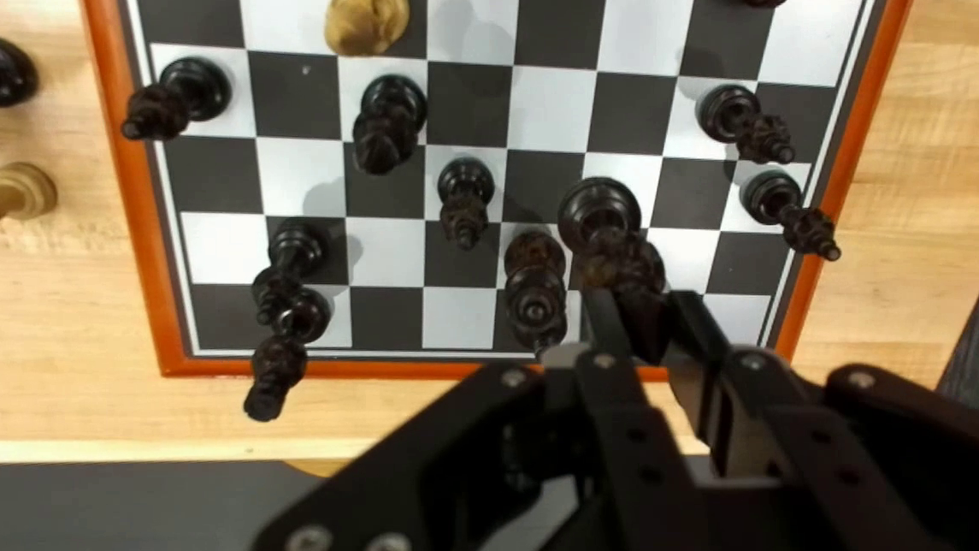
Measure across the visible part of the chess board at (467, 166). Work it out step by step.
Actual span ≈ 37.1 cm
Endpoints: (117, 166), (852, 166)
Span in the image = 852 - 117 = 735 px
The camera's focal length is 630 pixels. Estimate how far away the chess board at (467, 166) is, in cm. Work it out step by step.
Depth = focal length · actual span / span in the image = 630 · 37.1 / 735 = 31.8 cm
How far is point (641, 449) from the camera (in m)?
0.092
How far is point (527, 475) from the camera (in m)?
0.120
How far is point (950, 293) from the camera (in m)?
0.397
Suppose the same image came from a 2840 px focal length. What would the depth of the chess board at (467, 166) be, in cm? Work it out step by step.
Depth = focal length · actual span / span in the image = 2840 · 37.1 / 735 = 143.4 cm
